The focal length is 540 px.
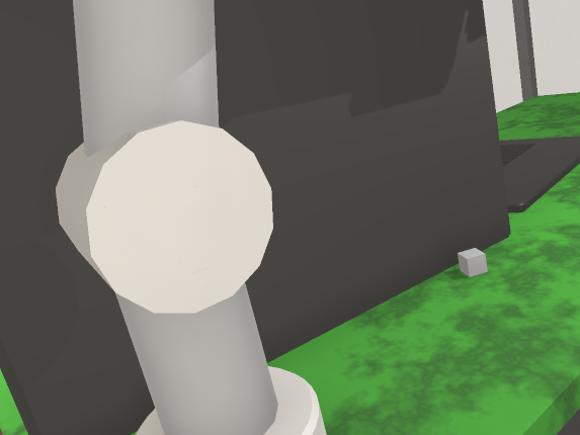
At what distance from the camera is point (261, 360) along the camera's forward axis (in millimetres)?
344

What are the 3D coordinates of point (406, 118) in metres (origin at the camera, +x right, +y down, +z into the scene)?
(0.114, -0.097, 0.525)

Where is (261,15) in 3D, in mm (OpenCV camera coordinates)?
(-23, -165, 435)

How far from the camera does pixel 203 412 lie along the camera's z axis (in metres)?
0.317

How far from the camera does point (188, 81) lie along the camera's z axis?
0.282m

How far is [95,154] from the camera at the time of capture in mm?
283

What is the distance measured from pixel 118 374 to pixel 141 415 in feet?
0.135

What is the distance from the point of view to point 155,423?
1.233 ft

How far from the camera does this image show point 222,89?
1.400 feet

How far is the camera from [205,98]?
0.966 feet

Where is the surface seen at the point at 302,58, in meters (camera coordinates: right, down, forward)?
(0.010, -0.137, 0.459)

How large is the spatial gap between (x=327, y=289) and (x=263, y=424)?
0.186 m

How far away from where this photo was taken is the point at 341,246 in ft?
1.665

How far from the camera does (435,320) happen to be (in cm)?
48.9

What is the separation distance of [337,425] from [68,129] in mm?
283

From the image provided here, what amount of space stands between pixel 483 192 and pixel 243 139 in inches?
11.72
